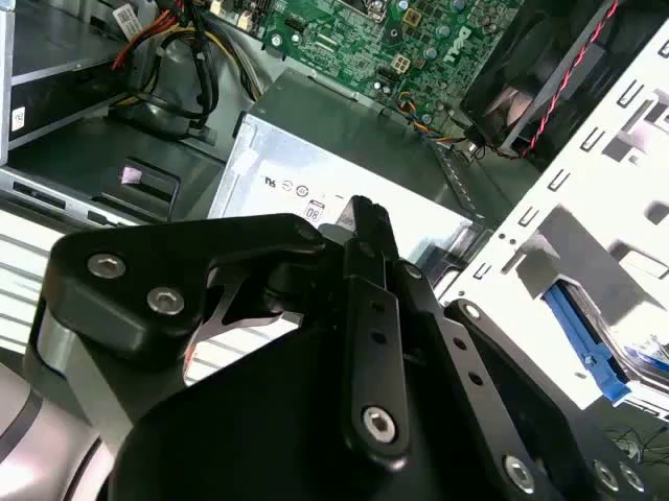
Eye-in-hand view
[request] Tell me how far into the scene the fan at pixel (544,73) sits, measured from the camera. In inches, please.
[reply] It's about 7.7 in away.
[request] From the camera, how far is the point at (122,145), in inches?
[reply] Maybe 12.4 in.
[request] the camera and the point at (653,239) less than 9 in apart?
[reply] No
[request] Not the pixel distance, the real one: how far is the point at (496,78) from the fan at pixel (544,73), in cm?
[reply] 5.2 cm
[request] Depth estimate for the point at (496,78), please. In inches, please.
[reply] It's roughly 9.6 in from the lens.
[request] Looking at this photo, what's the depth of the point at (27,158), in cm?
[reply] The camera is 24.6 cm from the point at (27,158).
